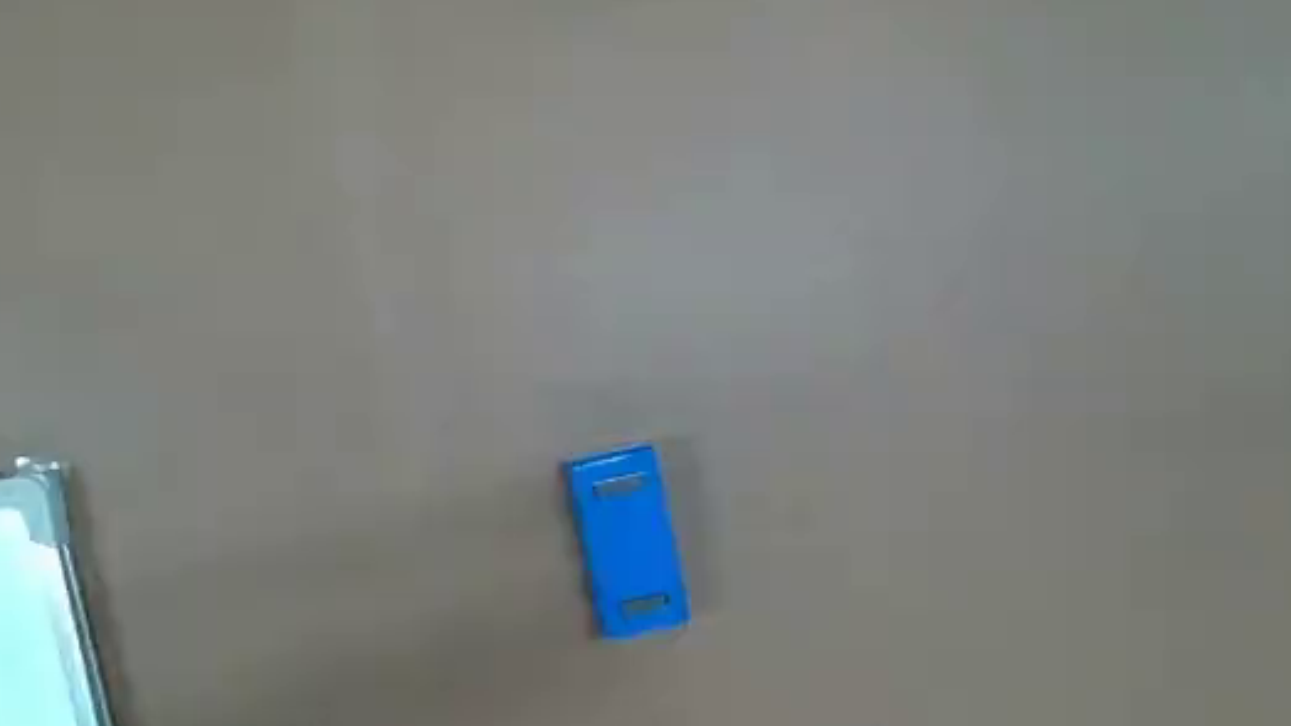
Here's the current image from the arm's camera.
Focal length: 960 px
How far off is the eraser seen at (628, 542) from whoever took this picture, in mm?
558 millimeters
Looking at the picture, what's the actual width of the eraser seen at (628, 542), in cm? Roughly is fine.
6 centimeters
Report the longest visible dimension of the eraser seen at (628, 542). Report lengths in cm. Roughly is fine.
11 centimeters
